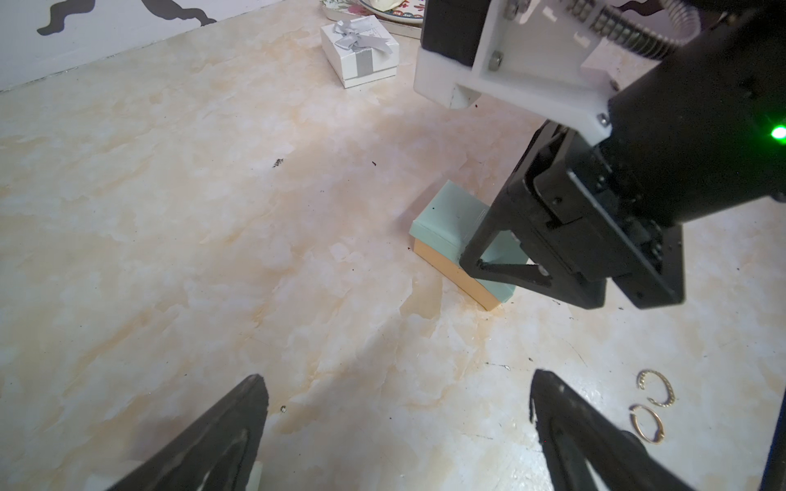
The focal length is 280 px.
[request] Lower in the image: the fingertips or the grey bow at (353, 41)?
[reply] the fingertips
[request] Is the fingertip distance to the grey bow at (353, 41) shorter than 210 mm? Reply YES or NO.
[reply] NO
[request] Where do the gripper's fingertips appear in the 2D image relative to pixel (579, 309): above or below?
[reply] below
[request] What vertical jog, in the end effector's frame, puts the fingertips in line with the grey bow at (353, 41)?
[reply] up by 131 mm
